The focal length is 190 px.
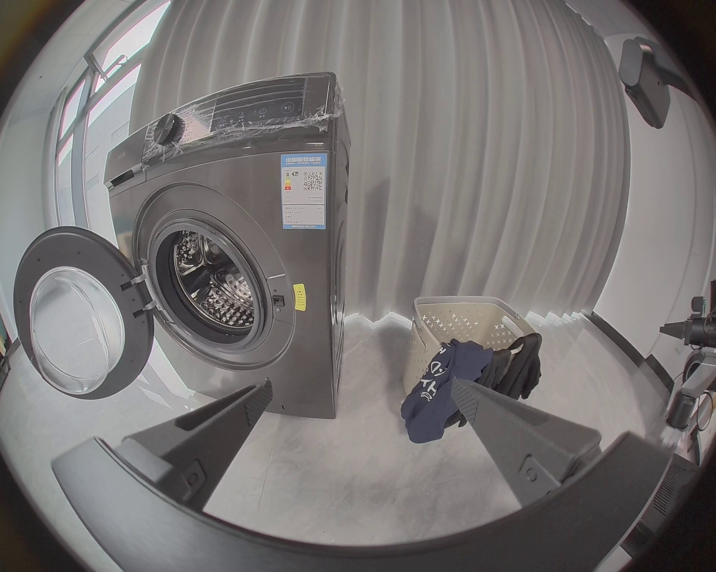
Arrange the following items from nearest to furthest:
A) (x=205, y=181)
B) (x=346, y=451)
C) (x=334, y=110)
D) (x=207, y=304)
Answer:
(x=334, y=110) → (x=205, y=181) → (x=346, y=451) → (x=207, y=304)

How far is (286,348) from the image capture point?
398mm

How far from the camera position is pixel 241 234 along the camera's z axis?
29.3 centimetres

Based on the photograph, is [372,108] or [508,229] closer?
[372,108]

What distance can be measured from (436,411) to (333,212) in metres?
0.486

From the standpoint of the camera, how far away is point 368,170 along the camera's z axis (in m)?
0.754

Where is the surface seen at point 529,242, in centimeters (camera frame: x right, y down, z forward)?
(92.2, -23.0, 81.9)

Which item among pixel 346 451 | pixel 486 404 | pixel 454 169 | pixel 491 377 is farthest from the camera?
pixel 454 169

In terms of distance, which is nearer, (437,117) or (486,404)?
(486,404)

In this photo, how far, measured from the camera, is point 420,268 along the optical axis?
0.920 m

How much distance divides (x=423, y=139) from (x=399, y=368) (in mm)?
997

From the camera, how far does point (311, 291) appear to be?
0.333 metres

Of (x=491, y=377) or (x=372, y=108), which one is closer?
(x=491, y=377)

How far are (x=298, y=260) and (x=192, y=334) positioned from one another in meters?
0.390

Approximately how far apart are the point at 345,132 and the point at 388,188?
0.412 meters

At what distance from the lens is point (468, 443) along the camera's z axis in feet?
1.549

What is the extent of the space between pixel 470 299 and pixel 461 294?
332 mm

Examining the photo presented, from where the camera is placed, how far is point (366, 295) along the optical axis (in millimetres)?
1006

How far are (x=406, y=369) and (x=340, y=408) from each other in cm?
27.6

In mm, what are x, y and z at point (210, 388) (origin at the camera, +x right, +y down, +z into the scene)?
(-504, 352, 517)

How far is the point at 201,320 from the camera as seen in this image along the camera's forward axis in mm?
451

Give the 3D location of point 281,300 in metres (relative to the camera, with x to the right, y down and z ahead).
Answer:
(-0.143, 0.028, 0.350)

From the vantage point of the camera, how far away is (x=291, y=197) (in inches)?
10.31
